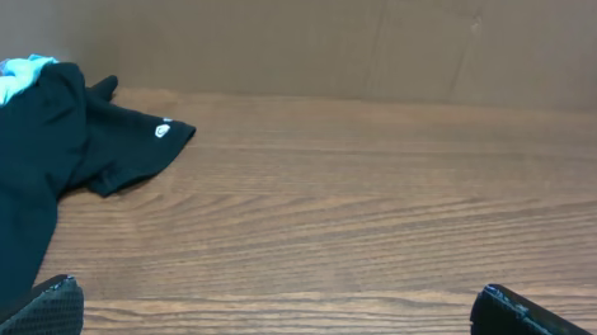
Point (374, 297) appears at a camera distance of 317 millimeters.
The distance between the lens and point (230, 282) is 309 millimeters.
The estimated depth of point (485, 8) from the camera is 590 millimeters.
From the lens, point (42, 141) is about 381 millimeters away.
Measured from the camera, the closer of point (74, 163) and point (512, 89) is point (74, 163).
From the viewpoint of this photo, point (337, 201) is 411 millimeters away.
